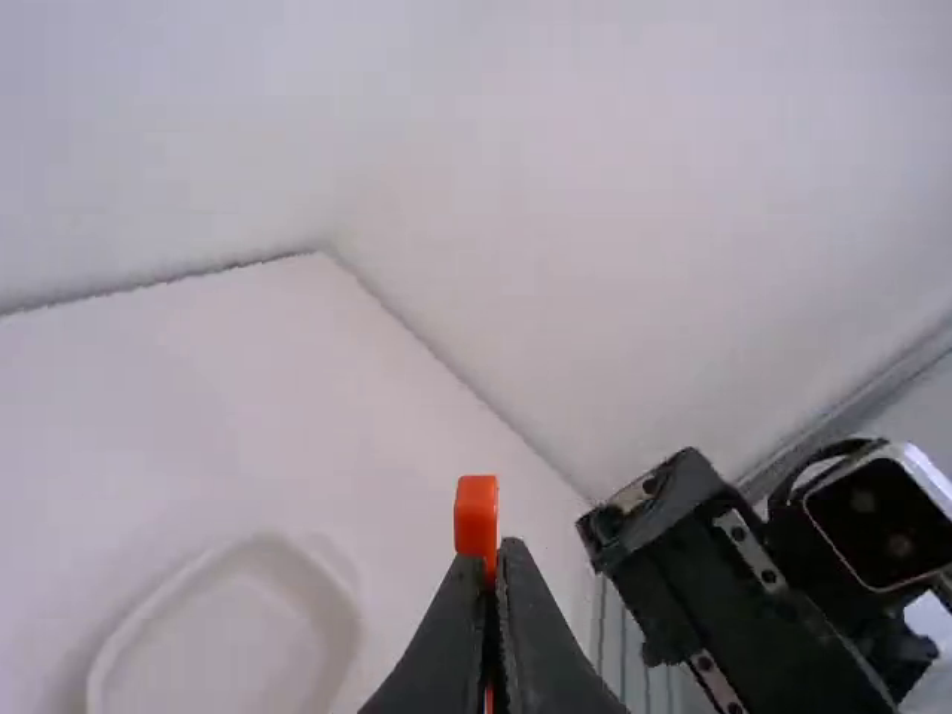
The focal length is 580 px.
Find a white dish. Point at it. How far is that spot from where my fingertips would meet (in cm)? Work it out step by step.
Where the fingertips would meet: pixel (491, 573), depth ~ 9.5 cm
White dish: pixel (253, 631), depth ~ 44.2 cm
Forward = object depth - fingertip depth = 44.2 - 9.5 = 34.7 cm
Right of the fingertips ~ -18.1 cm
Down from the fingertips ~ 17.2 cm
Distance = sqrt(forward**2 + right**2 + down**2) = sqrt(34.7**2 + (-18.1)**2 + 17.2**2) = 42.7 cm
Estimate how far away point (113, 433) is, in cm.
48.6
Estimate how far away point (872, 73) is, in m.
0.757
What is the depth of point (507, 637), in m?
0.065
